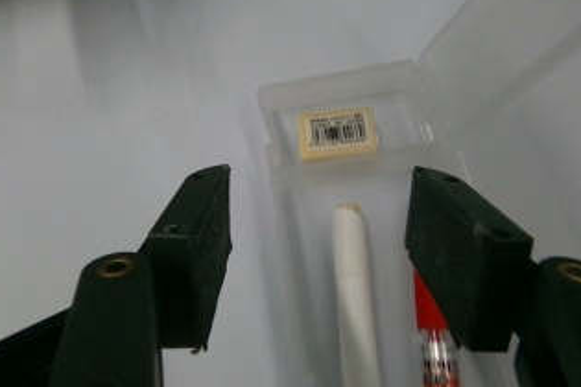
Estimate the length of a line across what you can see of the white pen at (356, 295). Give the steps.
Physical size ≈ 1.2 cm
Edges: (339, 297), (372, 294)
Apparent size = √((372 − 339)² + (297 − 294)²) = 33 px
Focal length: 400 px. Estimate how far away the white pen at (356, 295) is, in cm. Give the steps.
Depth = focal length × physical size / apparent size = 400 × 1.2 / 33 = 14.5 cm
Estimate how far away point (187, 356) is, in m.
0.15
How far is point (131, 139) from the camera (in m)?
0.20
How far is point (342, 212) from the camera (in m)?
0.16
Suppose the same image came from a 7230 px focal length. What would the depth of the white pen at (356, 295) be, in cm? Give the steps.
Depth = focal length × physical size / apparent size = 7230 × 1.2 / 33 = 262.9 cm
